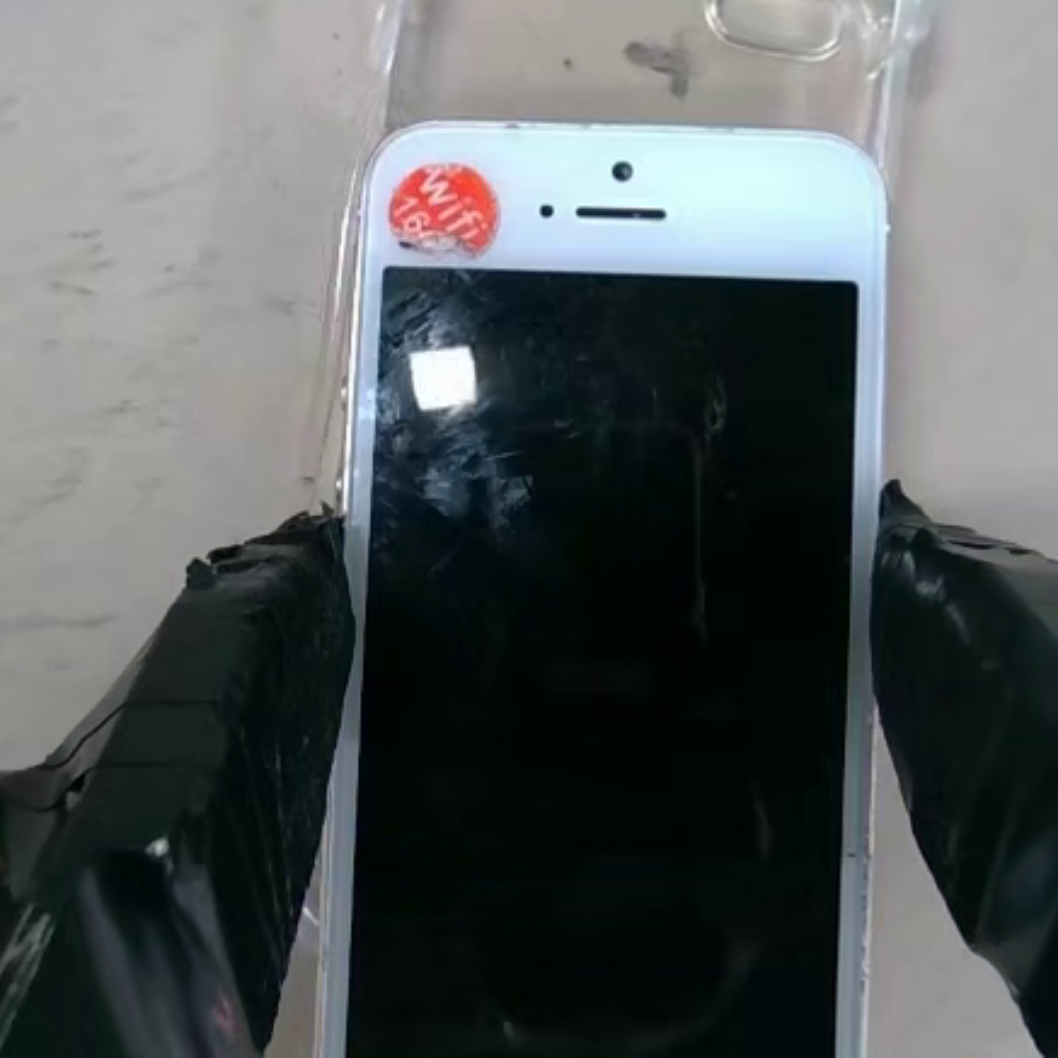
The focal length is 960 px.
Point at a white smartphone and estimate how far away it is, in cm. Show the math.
Pixel: (599, 821)
Edges: (354, 588), (867, 602)
Span in pixels = √((867 − 354)² + (602 − 588)²) = 513 px
Real span ≈ 5.1 cm
Distance = focal length × real span / span in pixels = 960 × 5.1 / 513 = 9.5 cm
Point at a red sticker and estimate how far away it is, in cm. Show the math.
Pixel: (444, 204)
Edges: (391, 210), (497, 210)
Span in pixels = 497 − 391 = 106 px
Real span ≈ 1.1 cm
Distance = focal length × real span / span in pixels = 960 × 1.1 / 106 = 10.0 cm
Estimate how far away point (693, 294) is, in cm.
9.7
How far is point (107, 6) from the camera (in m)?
0.105
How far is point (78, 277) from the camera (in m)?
0.106
